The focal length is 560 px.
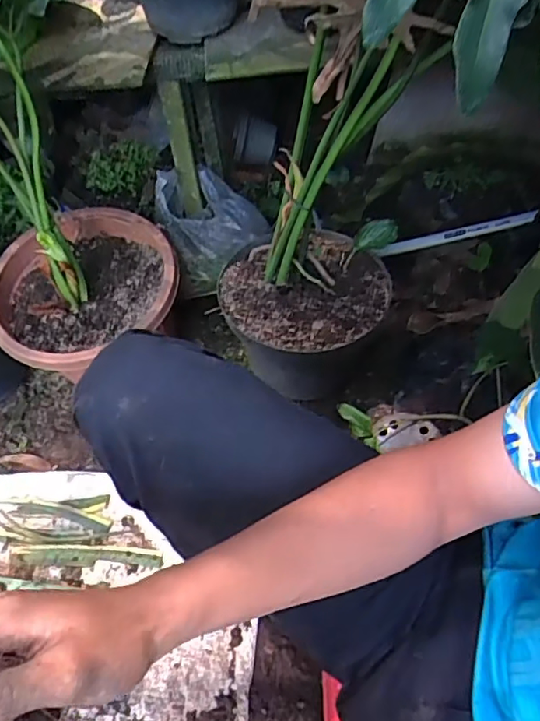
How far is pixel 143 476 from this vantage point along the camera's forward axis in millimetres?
414

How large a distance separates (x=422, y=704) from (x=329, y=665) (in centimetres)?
12.6

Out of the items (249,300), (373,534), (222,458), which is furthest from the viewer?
(249,300)

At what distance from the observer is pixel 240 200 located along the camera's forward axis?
1107 millimetres

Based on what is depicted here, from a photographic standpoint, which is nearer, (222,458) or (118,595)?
(118,595)

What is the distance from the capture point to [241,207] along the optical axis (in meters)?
1.104

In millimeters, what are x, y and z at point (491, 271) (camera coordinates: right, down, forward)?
(425, -171, 1074)

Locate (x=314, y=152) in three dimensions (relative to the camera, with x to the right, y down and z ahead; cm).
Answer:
(6.0, -27.8, 74.6)

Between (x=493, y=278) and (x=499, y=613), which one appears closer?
(x=499, y=613)

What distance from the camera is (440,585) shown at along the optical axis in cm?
47.2

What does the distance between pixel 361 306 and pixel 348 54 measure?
1.261 ft

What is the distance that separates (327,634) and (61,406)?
0.687m

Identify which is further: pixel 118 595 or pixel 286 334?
pixel 286 334

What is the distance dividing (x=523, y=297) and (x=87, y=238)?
70.1 centimetres

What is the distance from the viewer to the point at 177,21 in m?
0.878

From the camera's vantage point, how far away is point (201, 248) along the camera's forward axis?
100.5 cm

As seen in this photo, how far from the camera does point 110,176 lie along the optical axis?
4.507ft

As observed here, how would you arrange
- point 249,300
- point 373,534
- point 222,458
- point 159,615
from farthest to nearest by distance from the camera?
point 249,300 > point 222,458 > point 373,534 > point 159,615

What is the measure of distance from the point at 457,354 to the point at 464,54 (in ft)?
2.241

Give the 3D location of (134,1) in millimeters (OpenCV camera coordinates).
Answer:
(-236, -622, 970)

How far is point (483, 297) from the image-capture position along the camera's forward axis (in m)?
1.093

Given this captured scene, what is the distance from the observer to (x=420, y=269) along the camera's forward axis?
3.881ft

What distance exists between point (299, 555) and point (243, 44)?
2.693ft
